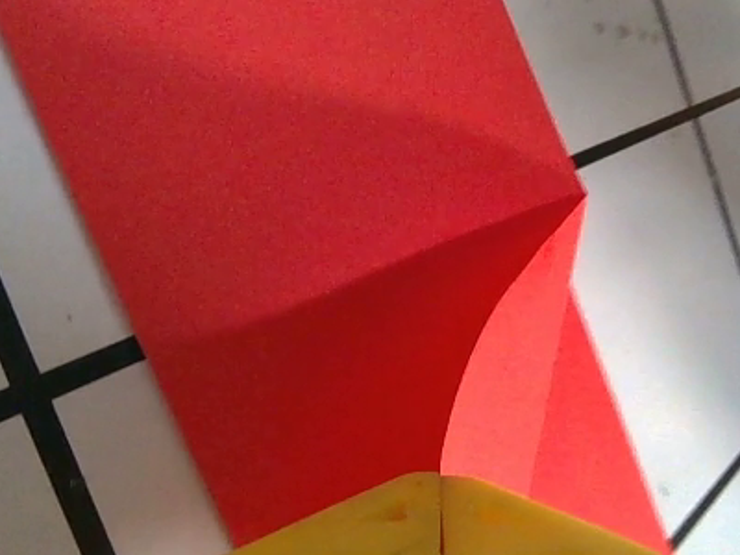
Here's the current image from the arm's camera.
The point at (132,172) and the point at (385,491): which of them is farther from the lens? The point at (132,172)
Which object, the point at (41,550) or the point at (304,32), has more distance to the camera? The point at (304,32)
Distance between the point at (132,172) and the point at (15,19) please
Give it in centimetres. ~2.6 centimetres
Let me know the depth of the point at (189,93). Give it in centimetres. ~12.0 centimetres
